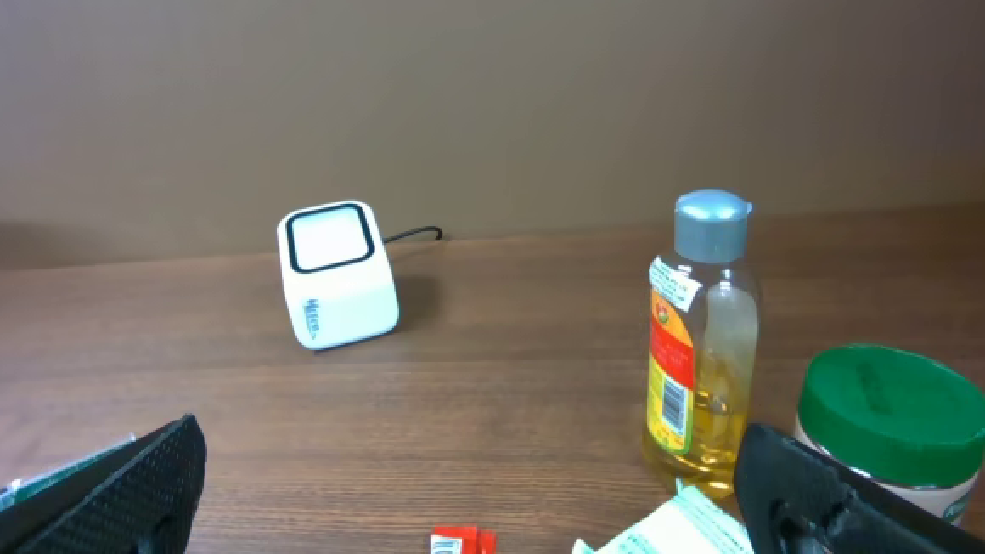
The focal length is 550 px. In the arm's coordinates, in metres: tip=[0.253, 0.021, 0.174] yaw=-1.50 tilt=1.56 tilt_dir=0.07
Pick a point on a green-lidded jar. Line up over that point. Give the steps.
Green-lidded jar: at (892, 427)
Going straight down, the gripper lands: below the picture
Gap right in the picture: about 0.153 m
Gap up in the picture: about 0.090 m
Picture right, in the arm's axes = (cos(yaw), sin(yaw)) = (cos(-1.50), sin(-1.50)) = (0.071, -0.997)
Picture up, in the arm's axes = (-sin(yaw), cos(yaw)) = (0.997, 0.071)
Move = gap right * picture right + gap up * picture up = 0.153 * (0.071, -0.997) + 0.090 * (0.997, 0.071) = (0.101, -0.146) m
Target = tip + move = (0.253, 0.021) + (0.101, -0.146) = (0.354, -0.125) m
Distance to move = sqrt(0.101^2 + (-0.146)^2) = 0.178 m
Lined up before moving (within 0.02 m)? 0.178 >= 0.02, so no
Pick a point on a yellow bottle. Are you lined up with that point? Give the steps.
Yellow bottle: at (700, 350)
Going straight down, the gripper lands: below the picture
Gap right in the picture: about 0.102 m
Gap up in the picture: about 0.150 m
Picture right, in the arm's axes = (cos(yaw), sin(yaw)) = (cos(-1.50), sin(-1.50)) = (0.071, -0.997)
Picture up, in the arm's axes = (-sin(yaw), cos(yaw)) = (0.997, 0.071)
Move = gap right * picture right + gap up * picture up = 0.102 * (0.071, -0.997) + 0.150 * (0.997, 0.071) = (0.157, -0.091) m
Target = tip + move = (0.253, 0.021) + (0.157, -0.091) = (0.410, -0.070) m
Distance to move = sqrt(0.157^2 + (-0.091)^2) = 0.181 m
Lined up (within 0.02 m)? 0.181 >= 0.02, so no
